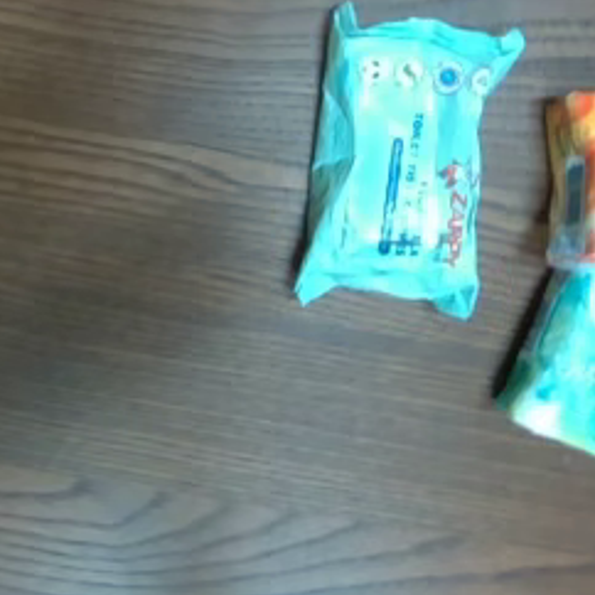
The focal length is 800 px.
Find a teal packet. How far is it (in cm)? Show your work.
Pixel: (414, 74)
Edge pixels: (386, 292), (430, 20)
Apparent size = √((430 − 386)² + (292 − 20)²) = 276 px
Physical size ≈ 11.6 cm
Depth = focal length × physical size ÷ apparent size = 800 × 11.6 ÷ 276 = 33.6 cm
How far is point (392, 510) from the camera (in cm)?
37.9
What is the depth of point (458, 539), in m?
0.380
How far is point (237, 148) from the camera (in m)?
0.360
